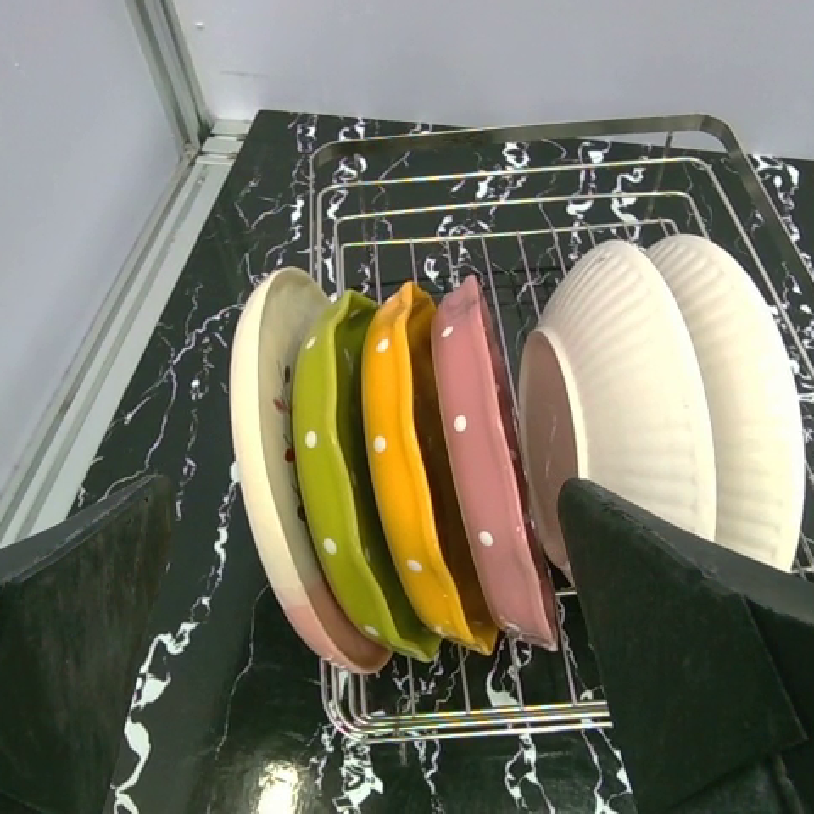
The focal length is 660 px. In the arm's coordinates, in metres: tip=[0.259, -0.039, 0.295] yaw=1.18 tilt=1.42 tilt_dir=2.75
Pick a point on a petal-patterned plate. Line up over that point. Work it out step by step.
Petal-patterned plate: pixel (402, 423)
Going straight down, the gripper lands at: (397, 700)
Offset right in the picture ≈ 0.007 m
Offset up in the picture ≈ 0.075 m
Picture right, in the arm's axes = (cos(yaw), sin(yaw)) = (cos(1.18), sin(1.18)) = (0.381, 0.925)
Picture up, in the arm's axes = (-sin(yaw), cos(yaw)) = (-0.925, 0.381)
Move = offset right · picture right + offset up · picture up = 0.007 · (0.381, 0.925) + 0.075 · (-0.925, 0.381) = (-0.067, 0.035) m
Goal = tip + move = (0.259, -0.039) + (-0.067, 0.035) = (0.192, -0.004) m
Distance to move = √((-0.067)² + 0.035²) = 0.076 m
Lined up before moving (within 0.02 m)? 0.076 ≥ 0.02, so no
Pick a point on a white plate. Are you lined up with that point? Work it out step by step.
White plate: pixel (741, 351)
Going straight down, the gripper lands at: (397, 700)
Offset right in the picture ≈ 0.139 m
Offset up in the picture ≈ 0.094 m
Picture right, in the arm's axes = (cos(yaw), sin(yaw)) = (cos(1.18), sin(1.18)) = (0.381, 0.925)
Picture up, in the arm's axes = (-sin(yaw), cos(yaw)) = (-0.925, 0.381)
Move = offset right · picture right + offset up · picture up = 0.139 · (0.381, 0.925) + 0.094 · (-0.925, 0.381) = (-0.034, 0.164) m
Goal = tip + move = (0.259, -0.039) + (-0.034, 0.164) = (0.225, 0.125) m
Distance to move = √((-0.034)² + 0.164²) = 0.167 m
Lined up (within 0.02 m)? 0.167 ≥ 0.02, so no
